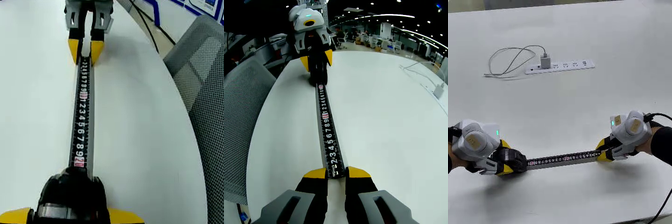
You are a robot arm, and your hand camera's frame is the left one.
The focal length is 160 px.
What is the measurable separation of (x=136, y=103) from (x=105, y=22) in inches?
6.12

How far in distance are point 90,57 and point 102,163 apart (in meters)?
0.20

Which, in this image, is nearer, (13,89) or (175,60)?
(13,89)

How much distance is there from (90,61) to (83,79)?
0.168 feet

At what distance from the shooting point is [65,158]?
0.18 metres

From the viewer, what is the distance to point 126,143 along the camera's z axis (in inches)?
8.03

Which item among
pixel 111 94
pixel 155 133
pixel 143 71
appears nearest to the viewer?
pixel 155 133

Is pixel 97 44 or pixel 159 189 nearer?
pixel 159 189

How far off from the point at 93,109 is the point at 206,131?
0.20 meters

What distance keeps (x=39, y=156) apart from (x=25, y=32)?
419 mm

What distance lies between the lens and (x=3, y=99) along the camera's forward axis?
0.726ft

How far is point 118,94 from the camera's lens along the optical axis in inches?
10.12

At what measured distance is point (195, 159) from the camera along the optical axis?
206 millimetres

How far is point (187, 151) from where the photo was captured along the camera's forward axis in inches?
8.35

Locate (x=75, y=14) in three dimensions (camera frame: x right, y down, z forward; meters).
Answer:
(-0.055, -0.185, 0.255)

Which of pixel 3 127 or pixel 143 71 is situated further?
pixel 143 71

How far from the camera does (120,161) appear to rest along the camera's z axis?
0.615ft

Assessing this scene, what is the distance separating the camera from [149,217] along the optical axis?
150 mm

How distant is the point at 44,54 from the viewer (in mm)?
314

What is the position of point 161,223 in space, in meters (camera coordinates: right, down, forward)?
(0.067, 0.123, 0.147)

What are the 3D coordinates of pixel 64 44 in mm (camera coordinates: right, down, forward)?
(-103, -163, 345)

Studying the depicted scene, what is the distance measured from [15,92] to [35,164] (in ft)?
0.46

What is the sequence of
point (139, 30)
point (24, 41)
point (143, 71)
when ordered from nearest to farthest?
point (143, 71)
point (24, 41)
point (139, 30)
